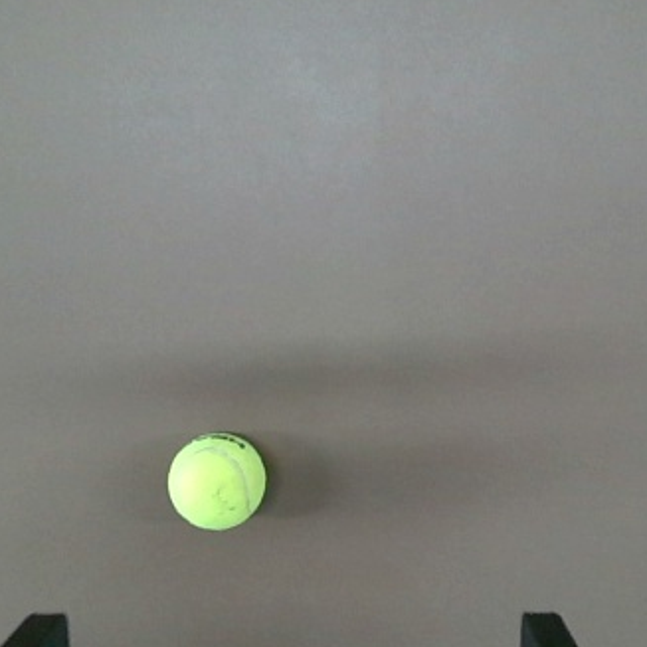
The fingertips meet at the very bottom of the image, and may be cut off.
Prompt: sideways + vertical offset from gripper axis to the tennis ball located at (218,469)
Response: 2.9 in left, 2.0 in down

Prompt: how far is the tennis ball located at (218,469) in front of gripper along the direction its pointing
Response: Around 13.0 in

